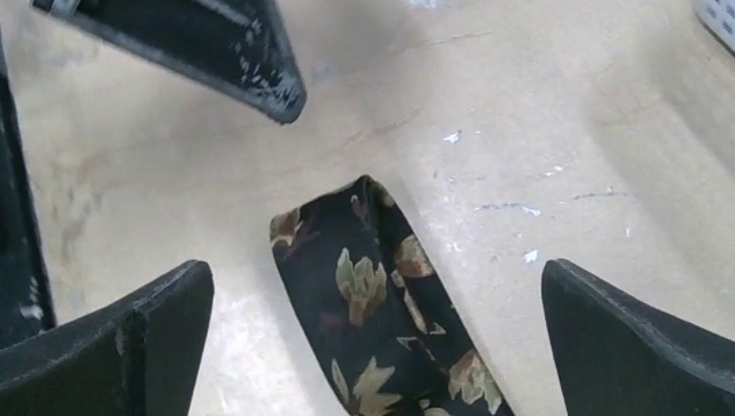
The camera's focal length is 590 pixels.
distance camera to the surface at (656, 199) = 26 cm
closer to camera (the surface at (652, 260) vs the surface at (127, 173)) = the surface at (652, 260)
the surface at (705, 3) ↔ the surface at (258, 68) distance = 21 cm
the surface at (705, 3) camera depth = 26 cm
